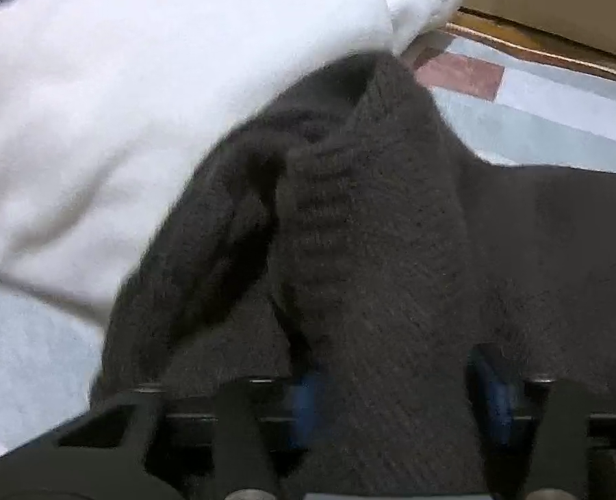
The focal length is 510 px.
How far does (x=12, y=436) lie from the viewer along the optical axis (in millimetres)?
180

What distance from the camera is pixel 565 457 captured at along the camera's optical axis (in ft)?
0.22

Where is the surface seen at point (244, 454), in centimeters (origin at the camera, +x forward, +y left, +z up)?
(7.5, 1.1, -3.1)

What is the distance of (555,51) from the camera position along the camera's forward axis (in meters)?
0.40

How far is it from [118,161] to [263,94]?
0.07 metres

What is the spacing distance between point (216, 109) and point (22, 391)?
5.86 inches

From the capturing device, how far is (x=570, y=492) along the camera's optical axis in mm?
58

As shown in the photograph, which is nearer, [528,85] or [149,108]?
[149,108]

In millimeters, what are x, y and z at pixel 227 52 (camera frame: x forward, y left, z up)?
(236, 41, 95)

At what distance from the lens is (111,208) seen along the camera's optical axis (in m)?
0.20

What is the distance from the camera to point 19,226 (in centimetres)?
21.5

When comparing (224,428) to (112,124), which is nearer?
(224,428)

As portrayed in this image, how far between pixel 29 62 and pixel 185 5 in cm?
9.3

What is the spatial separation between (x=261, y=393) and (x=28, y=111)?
20.1cm

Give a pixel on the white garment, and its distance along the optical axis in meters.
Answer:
(118, 108), 0.210 meters

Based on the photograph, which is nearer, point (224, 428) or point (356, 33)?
point (224, 428)

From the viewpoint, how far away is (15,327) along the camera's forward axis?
0.21 meters

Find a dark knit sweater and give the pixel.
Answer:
(528, 252)

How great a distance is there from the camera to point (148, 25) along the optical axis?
244 mm
